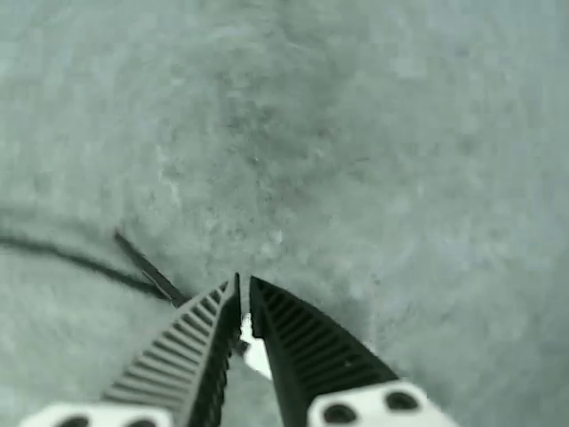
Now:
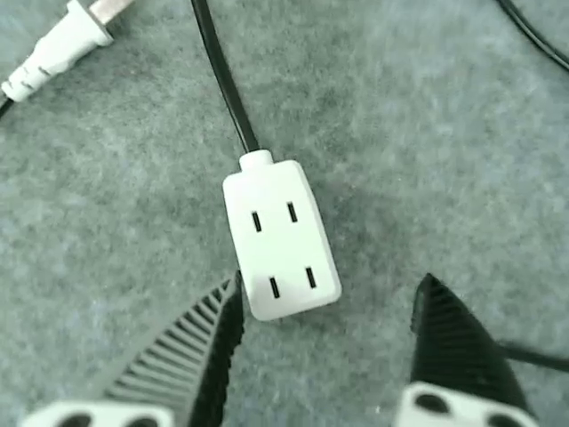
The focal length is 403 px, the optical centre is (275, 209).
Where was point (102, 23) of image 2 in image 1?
out of view
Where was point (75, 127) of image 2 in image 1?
out of view
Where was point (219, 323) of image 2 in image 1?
on the gripper
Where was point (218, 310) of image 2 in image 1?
on the gripper
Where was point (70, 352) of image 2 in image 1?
out of view
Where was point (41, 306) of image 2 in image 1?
out of view
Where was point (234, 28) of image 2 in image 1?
out of view
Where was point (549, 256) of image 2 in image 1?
out of view
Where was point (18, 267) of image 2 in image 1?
out of view
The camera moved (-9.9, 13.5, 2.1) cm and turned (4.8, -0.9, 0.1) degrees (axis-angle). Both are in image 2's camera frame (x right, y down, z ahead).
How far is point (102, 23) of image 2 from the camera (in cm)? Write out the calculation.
In image 1: out of view, so can't triangulate
Depth by eye ≈ 11.2 cm
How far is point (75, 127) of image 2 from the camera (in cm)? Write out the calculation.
In image 1: out of view, so can't triangulate
Depth by eye ≈ 11.5 cm
